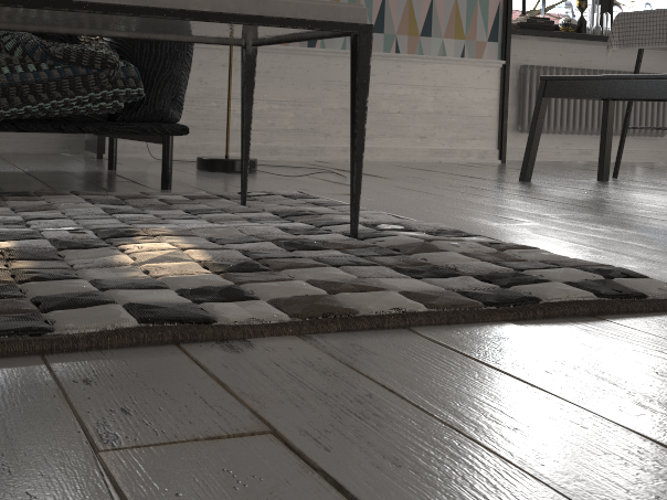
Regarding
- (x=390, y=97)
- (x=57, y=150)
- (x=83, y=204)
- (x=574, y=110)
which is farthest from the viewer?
(x=574, y=110)

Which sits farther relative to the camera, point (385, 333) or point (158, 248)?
point (158, 248)

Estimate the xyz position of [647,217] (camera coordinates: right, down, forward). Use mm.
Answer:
(935, -95, 2903)

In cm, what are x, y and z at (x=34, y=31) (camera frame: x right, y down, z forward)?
(-74, -54, 238)

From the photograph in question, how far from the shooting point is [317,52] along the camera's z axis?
16.7ft

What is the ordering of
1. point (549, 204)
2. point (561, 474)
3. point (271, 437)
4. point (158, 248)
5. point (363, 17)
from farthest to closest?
point (549, 204), point (363, 17), point (158, 248), point (271, 437), point (561, 474)

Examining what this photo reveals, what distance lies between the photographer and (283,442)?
0.89m

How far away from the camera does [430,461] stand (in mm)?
845

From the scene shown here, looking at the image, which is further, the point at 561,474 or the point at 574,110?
the point at 574,110

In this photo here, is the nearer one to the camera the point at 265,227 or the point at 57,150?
the point at 265,227

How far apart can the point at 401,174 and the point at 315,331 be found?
3081 millimetres

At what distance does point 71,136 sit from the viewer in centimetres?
492

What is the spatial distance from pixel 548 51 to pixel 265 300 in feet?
16.6

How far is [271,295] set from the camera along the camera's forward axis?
4.62 ft

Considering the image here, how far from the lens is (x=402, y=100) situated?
5.35 metres

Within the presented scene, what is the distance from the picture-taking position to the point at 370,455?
2.81 ft

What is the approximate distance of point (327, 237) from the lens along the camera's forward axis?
6.68 feet

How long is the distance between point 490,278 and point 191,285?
490mm

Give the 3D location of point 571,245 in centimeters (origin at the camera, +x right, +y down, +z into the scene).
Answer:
(54, -1, 221)

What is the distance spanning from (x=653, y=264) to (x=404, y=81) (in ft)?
11.4

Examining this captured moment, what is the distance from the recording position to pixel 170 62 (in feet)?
10.2

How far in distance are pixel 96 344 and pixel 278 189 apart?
2225 millimetres

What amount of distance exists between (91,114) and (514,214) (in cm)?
132
